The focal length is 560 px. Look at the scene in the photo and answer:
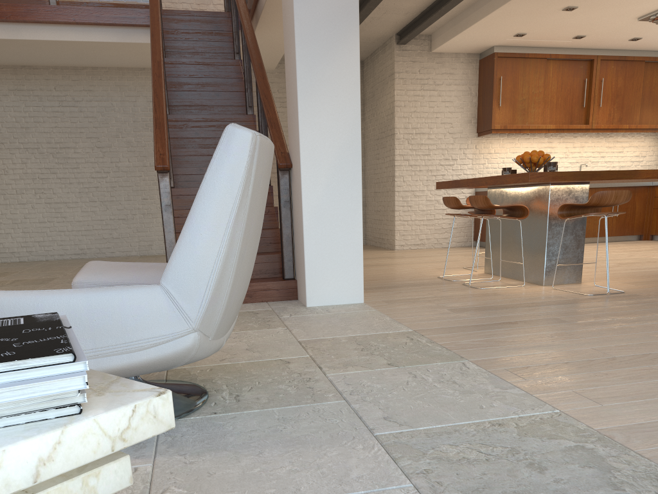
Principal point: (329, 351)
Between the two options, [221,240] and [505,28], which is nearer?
[221,240]

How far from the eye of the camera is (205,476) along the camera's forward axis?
1598 mm

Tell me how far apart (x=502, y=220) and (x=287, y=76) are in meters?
2.43

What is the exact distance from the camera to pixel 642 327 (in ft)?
10.5

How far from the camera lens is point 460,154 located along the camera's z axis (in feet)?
28.2

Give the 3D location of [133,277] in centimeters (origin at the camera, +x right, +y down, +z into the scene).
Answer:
(-84, -32, 242)

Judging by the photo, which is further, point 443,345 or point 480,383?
point 443,345

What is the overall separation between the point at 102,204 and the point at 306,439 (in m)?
8.45

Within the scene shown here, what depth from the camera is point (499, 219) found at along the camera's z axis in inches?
196

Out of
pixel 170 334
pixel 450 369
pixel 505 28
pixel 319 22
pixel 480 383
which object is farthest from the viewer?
pixel 505 28

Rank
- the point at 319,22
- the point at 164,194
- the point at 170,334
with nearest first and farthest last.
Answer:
the point at 170,334, the point at 319,22, the point at 164,194

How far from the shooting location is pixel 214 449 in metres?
1.77

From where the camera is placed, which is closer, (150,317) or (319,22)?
(150,317)

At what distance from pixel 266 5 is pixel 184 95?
132cm

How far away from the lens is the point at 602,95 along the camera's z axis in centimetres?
845

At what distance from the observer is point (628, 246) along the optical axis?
8192 mm

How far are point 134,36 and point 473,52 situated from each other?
4760 mm

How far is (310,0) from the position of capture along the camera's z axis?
12.1 ft

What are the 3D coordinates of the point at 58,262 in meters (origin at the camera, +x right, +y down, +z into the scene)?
(-4.14, -1.35, 8.56)

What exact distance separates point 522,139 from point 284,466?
338 inches

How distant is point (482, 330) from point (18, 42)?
733 centimetres

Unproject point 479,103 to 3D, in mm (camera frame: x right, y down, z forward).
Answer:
(2262, -3723, 8408)

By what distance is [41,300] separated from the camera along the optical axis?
164 centimetres
